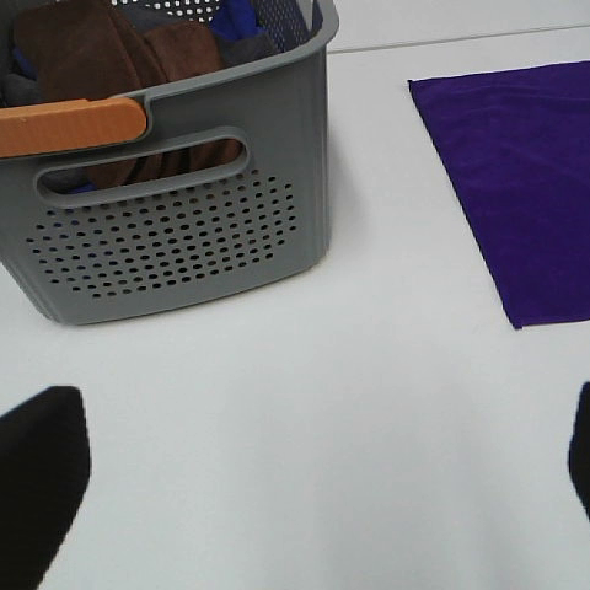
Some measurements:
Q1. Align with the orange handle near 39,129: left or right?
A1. left

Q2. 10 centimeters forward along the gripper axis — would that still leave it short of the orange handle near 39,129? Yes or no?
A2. yes

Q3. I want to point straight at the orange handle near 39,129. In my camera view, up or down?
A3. up

